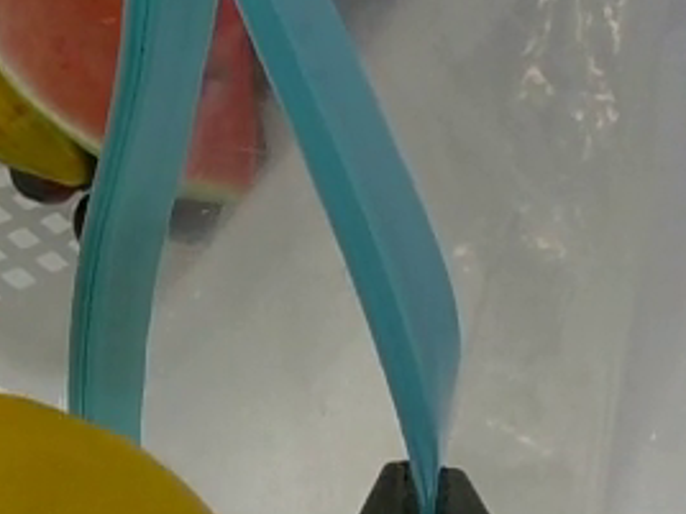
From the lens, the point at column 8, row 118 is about 10.5 in away.
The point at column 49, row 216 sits 12.0 in from the camera.
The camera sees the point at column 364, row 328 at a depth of 13.2 in.
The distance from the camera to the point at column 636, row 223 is 12.0 in.
